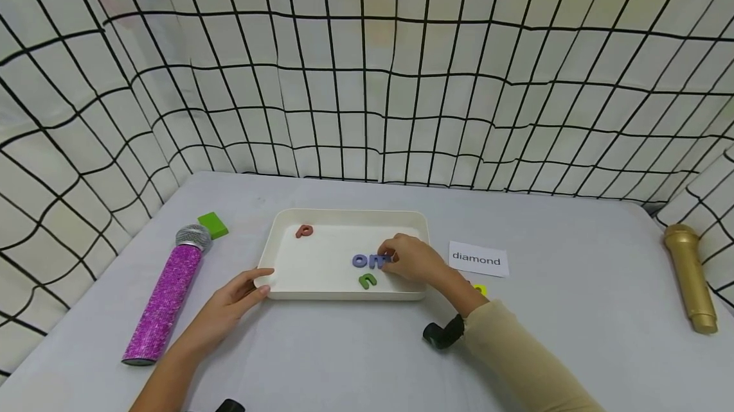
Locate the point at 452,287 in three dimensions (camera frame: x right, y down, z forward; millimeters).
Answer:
(112, 119, 401)

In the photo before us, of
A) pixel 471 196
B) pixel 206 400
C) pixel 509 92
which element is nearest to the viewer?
pixel 206 400

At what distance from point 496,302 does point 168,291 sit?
0.441m

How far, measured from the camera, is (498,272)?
521mm

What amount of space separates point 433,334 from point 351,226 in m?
0.262

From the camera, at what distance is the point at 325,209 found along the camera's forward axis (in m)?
0.609

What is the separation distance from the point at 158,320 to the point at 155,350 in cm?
3.9

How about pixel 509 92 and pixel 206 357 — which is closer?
pixel 206 357

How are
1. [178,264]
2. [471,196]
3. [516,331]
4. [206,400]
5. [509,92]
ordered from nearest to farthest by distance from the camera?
[516,331], [206,400], [178,264], [509,92], [471,196]

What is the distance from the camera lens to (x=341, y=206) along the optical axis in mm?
621

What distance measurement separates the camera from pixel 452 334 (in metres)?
0.399

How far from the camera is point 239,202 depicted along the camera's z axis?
25.18 inches

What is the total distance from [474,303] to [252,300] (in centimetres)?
29.0

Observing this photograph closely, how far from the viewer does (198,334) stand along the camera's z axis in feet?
1.204

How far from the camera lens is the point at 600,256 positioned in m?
0.532

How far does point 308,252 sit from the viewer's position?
54.5 cm

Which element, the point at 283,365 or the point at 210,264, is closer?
the point at 283,365

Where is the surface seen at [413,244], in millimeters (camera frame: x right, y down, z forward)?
(69, 63, 453)

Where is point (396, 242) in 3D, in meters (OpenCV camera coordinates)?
(0.045, 0.061, 0.465)

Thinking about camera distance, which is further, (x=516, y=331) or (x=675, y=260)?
(x=675, y=260)

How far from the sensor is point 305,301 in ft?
1.547

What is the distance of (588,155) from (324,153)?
1.783ft

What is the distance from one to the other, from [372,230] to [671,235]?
0.555 meters
